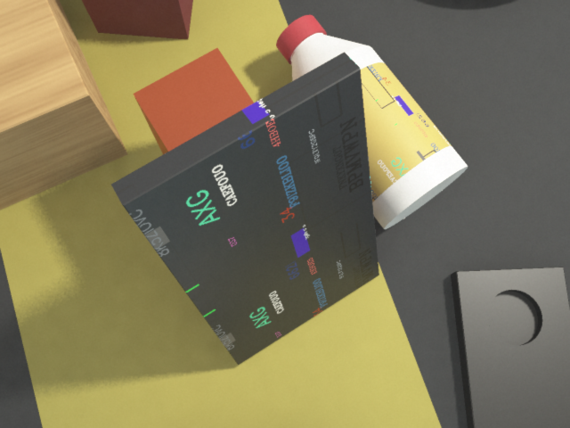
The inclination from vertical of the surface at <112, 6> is 0°.
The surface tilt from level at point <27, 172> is 90°.
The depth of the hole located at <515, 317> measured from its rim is 0.7 cm.
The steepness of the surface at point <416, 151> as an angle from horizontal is 3°.
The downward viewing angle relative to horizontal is 76°.
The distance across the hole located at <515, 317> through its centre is 3.3 cm.
